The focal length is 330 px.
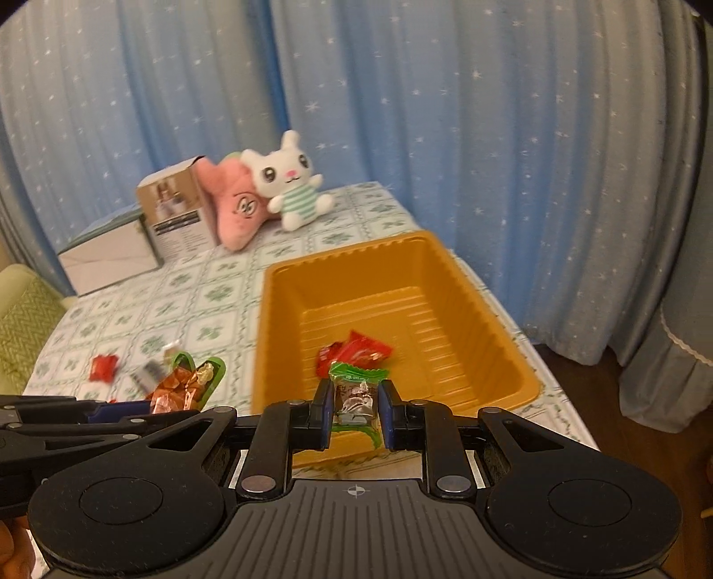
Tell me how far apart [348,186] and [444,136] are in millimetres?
279

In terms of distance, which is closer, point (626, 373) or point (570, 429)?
point (570, 429)

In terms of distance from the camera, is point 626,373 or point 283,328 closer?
point 283,328

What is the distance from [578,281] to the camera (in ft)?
3.13

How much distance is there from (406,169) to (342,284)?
545mm

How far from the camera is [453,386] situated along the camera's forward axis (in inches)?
11.87

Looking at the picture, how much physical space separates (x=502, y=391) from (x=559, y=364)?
1.14 meters

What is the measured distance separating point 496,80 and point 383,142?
1.096ft

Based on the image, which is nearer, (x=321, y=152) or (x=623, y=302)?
(x=321, y=152)

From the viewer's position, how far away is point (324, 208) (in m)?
0.62

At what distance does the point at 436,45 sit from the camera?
23.23 inches

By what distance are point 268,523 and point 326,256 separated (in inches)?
14.70

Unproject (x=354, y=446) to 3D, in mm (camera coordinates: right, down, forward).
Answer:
(0, 91, 206)

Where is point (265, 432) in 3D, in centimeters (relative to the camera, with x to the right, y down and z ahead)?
(-2.3, 3.1, 7.8)

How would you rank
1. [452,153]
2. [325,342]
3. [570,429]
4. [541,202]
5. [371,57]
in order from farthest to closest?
[541,202] → [452,153] → [371,57] → [325,342] → [570,429]

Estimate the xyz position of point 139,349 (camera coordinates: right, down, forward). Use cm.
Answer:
(-32.3, 6.2, 42.3)

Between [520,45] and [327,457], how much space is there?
914 mm

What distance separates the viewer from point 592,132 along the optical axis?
65.8cm

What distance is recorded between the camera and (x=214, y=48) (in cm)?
58.7

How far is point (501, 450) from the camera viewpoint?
6.7 cm

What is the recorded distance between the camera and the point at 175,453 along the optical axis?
0.06m

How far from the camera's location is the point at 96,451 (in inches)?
3.16

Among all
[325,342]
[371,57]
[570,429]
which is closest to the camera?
[570,429]
